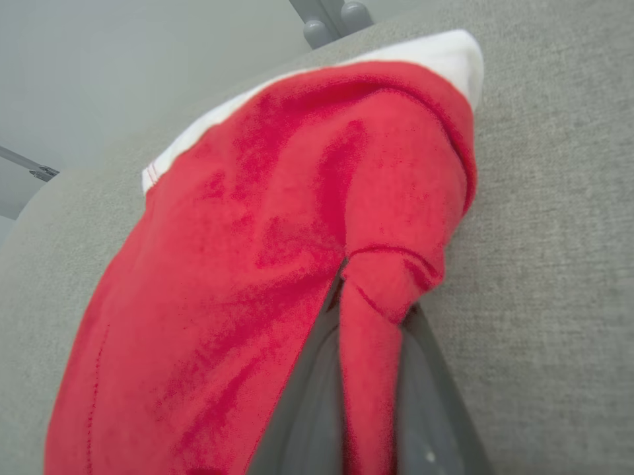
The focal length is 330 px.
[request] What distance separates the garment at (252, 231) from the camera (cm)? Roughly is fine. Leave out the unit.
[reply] 12
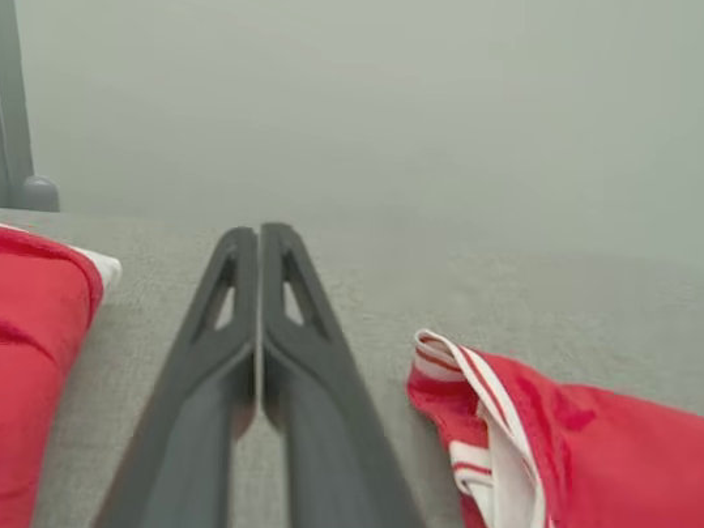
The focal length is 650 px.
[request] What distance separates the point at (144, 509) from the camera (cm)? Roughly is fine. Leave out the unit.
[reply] 6
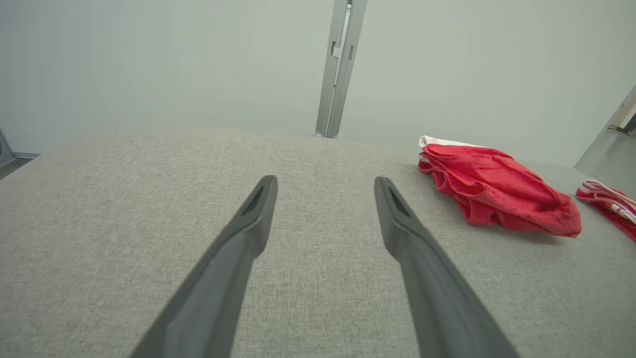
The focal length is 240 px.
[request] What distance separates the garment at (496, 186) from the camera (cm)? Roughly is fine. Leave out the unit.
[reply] 28
